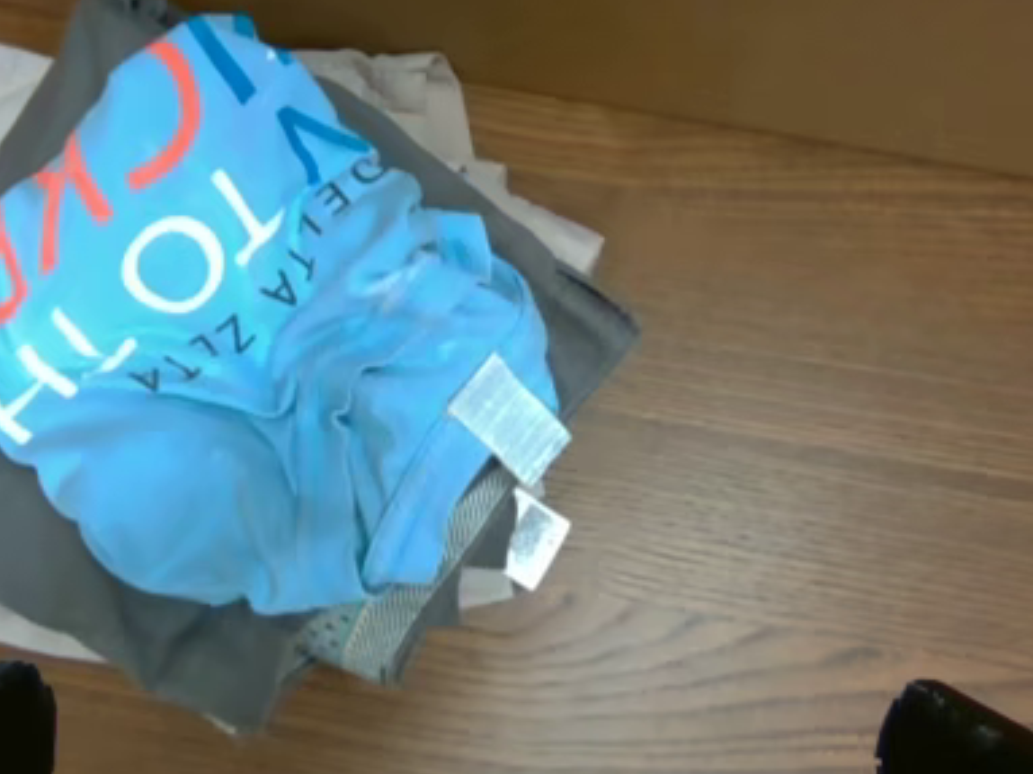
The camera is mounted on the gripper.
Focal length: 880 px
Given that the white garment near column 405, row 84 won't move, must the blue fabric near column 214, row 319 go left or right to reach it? Right.
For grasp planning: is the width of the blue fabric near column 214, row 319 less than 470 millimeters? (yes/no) Yes.
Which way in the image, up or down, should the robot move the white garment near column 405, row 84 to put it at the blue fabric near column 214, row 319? Down.
